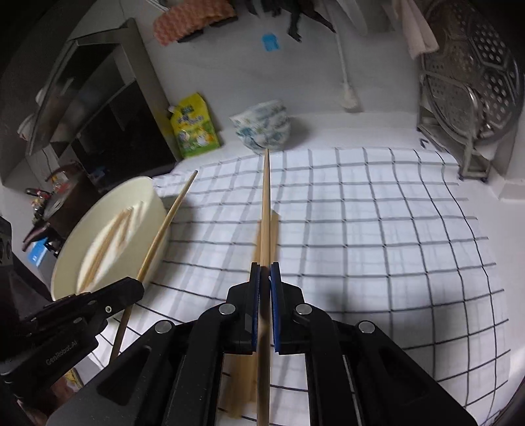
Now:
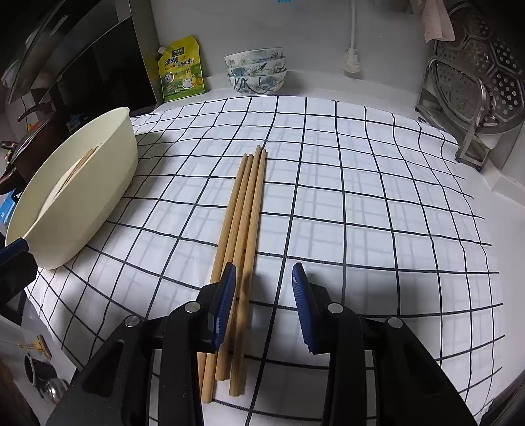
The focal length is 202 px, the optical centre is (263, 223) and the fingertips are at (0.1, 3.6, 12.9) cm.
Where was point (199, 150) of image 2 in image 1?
[221, 216]
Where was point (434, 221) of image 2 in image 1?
[432, 257]
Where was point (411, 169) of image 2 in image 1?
[410, 206]
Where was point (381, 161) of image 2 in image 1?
[382, 205]
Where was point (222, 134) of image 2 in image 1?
[239, 197]
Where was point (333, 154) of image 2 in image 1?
[337, 208]
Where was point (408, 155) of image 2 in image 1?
[408, 191]
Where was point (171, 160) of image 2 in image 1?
[198, 226]
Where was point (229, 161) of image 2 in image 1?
[249, 227]
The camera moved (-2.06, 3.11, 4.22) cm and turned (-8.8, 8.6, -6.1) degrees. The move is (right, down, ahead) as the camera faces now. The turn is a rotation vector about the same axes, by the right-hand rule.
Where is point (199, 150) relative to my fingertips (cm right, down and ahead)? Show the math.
Same point in image 1: (221, 216)
Lens distortion: too large to triangulate
Estimated depth ≈ 24.8 cm
Right of the camera ≈ -8.5 cm
Down from the camera ≈ -9.7 cm
Offset = (right, down, depth) - fingertips = (-8.5, -9.7, 24.8) - (0.1, 3.6, 12.9) = (-8.6, -13.3, 11.9) cm
Would closing now pinch that exact spot? no
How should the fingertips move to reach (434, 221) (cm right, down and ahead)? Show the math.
Same point in image 1: (432, 257)
Lens distortion: too large to triangulate
Estimated depth ≈ 15.5 cm
Right of the camera ≈ 17.9 cm
Down from the camera ≈ -0.2 cm
Offset = (right, down, depth) - fingertips = (17.9, -0.2, 15.5) - (0.1, 3.6, 12.9) = (17.8, -3.8, 2.6) cm
Would closing now pinch that exact spot? no
